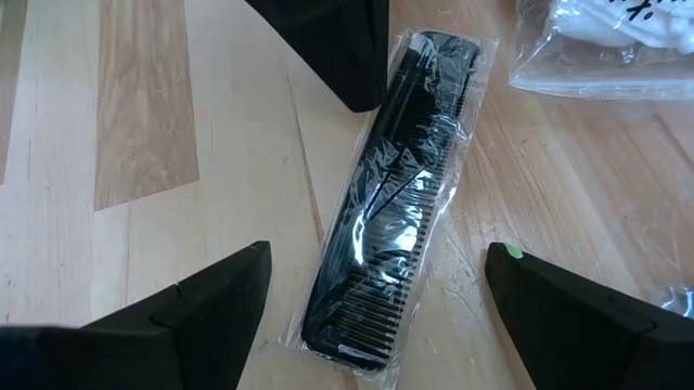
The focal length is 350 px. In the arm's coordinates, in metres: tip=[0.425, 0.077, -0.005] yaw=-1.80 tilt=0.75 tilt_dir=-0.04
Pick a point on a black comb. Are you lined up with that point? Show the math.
Black comb: pixel (374, 249)
Spot straight below the gripper: (383, 261)
Offset right in the image ~ -0.003 m
Offset up in the image ~ 0.004 m
Image right, in the arm's axes = (cos(yaw), sin(yaw)) = (cos(-1.80), sin(-1.80)) = (-0.227, -0.974)
Image up, in the arm's axes = (-sin(yaw), cos(yaw)) = (0.974, -0.227)
Move = offset right * image right + offset up * image up = -0.003 * (-0.227, -0.974) + 0.004 * (0.974, -0.227) = (0.005, 0.002) m
Goal = tip + move = (0.425, 0.077) + (0.005, 0.002) = (0.430, 0.079) m
Length of the move = sqrt(0.005**2 + 0.002**2) = 0.005 m
Lined up (within 0.02 m)? 0.005 < 0.02, so yes
